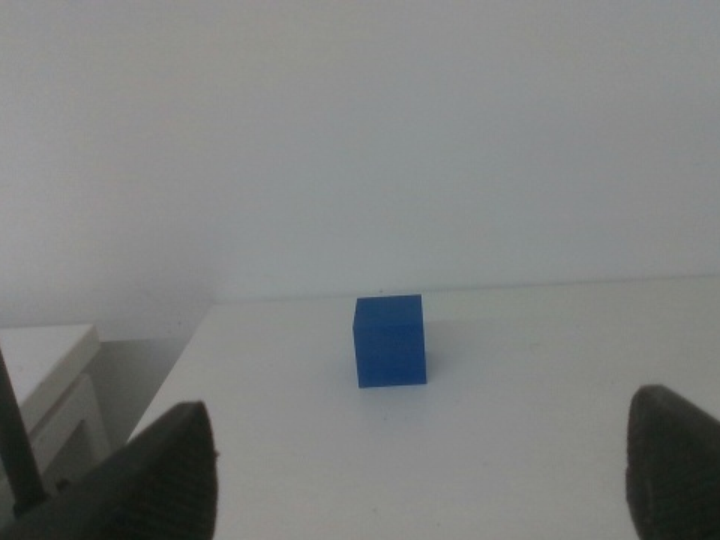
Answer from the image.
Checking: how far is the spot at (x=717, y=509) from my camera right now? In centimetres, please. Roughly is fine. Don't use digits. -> Eight centimetres.
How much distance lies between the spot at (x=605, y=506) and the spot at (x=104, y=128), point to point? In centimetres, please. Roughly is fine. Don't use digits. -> Fifty-one centimetres.
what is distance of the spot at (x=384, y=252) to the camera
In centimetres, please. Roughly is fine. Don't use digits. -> Sixty-five centimetres.
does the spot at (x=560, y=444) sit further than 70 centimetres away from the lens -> No.
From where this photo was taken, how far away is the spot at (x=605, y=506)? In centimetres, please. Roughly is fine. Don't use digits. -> Thirty-seven centimetres.
